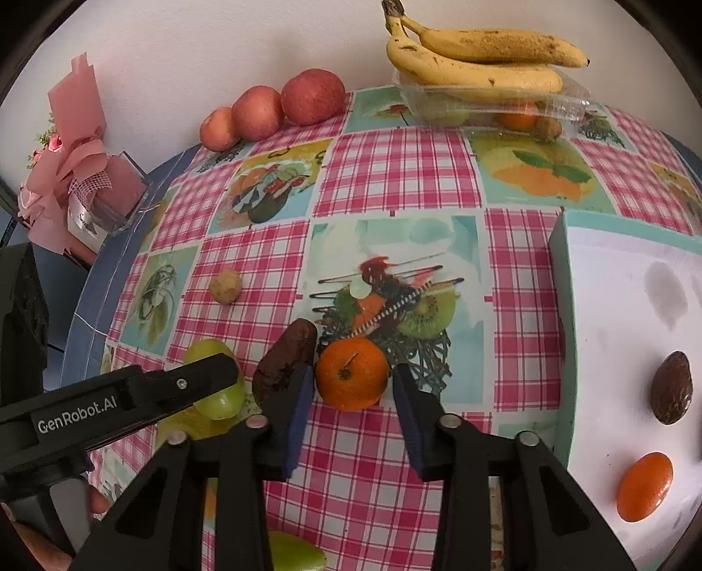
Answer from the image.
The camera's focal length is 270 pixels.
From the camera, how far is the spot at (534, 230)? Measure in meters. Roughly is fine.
I'd say 0.14 m.

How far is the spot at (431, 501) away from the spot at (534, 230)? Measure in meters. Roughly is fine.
Looks like 0.17 m.

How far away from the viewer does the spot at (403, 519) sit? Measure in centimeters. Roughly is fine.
It's roughly 10 cm from the lens.

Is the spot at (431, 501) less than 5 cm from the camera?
No

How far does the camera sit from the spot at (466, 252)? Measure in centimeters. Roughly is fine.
15 cm or so.

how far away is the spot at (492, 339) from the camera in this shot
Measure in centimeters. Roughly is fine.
Approximately 13 cm.

